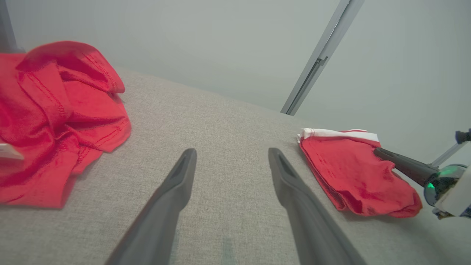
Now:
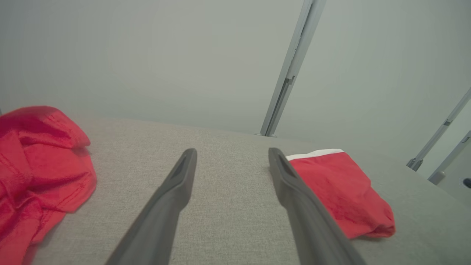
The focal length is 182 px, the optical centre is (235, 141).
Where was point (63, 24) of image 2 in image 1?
out of view
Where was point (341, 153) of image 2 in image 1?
[372, 140]
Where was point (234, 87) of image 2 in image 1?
[262, 60]
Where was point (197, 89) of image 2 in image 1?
[224, 58]
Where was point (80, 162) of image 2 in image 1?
[117, 107]
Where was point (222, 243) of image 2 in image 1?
[252, 203]
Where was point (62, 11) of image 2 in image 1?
out of view
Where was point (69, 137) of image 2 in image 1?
[106, 80]
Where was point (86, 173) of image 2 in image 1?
[123, 117]
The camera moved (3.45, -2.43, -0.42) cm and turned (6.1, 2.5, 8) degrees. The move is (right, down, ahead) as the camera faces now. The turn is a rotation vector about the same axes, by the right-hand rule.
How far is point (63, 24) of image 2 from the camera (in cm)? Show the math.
In image 1: out of view, so can't triangulate
Depth ≈ 47.2 cm
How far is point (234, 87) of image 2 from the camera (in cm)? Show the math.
In image 1: (262, 60)
Lens distortion: small
Without the rotation = (262, 60) rotated by (-6.1, -2.5, -8) degrees = (243, 80)
Shift in x = 243 − 234 = 9 px, too small to triangulate
Depth ≈ 66.7 cm
